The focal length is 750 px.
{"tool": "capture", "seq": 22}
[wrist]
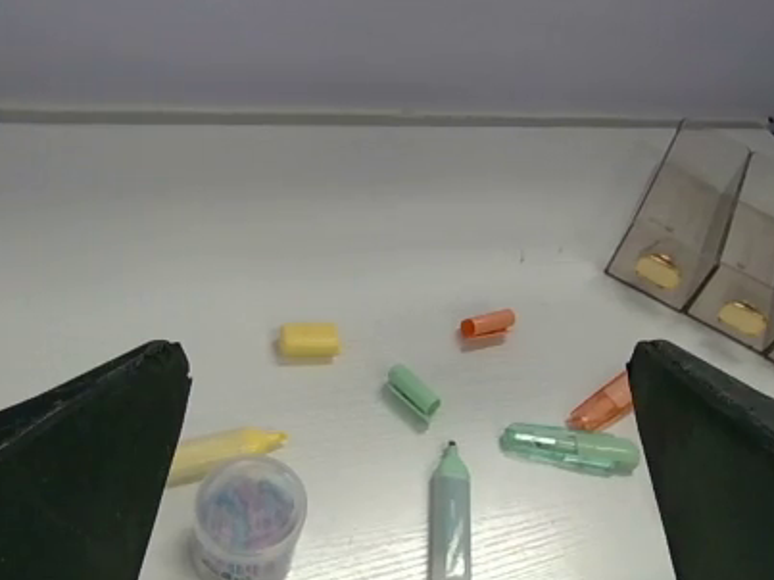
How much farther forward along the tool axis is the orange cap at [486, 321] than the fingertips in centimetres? 25
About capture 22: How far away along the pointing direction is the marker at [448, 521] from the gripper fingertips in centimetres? 9
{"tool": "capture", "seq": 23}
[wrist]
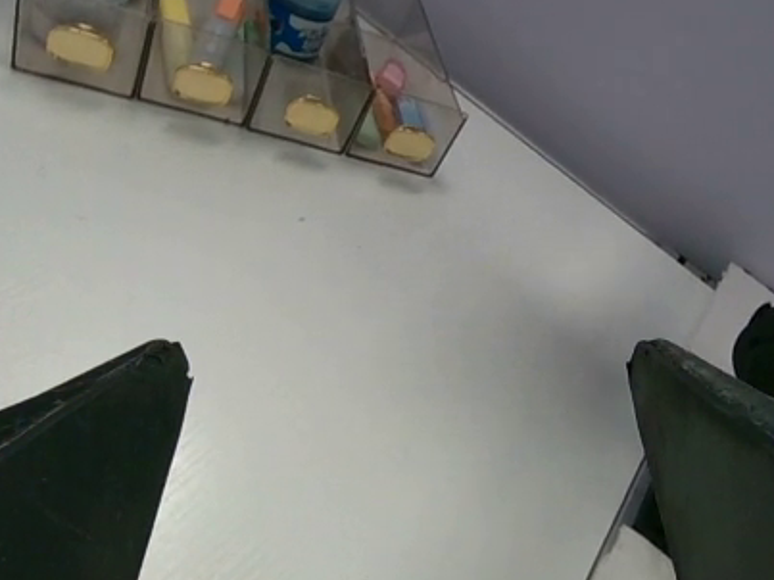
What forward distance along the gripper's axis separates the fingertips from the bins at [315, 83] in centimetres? 36
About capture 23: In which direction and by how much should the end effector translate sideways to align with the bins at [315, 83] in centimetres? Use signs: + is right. -8
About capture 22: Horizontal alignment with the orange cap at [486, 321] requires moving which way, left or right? right
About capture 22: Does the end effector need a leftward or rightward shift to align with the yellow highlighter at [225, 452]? left
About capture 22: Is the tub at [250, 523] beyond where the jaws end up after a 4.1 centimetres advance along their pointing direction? yes
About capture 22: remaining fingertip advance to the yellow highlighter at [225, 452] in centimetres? 12
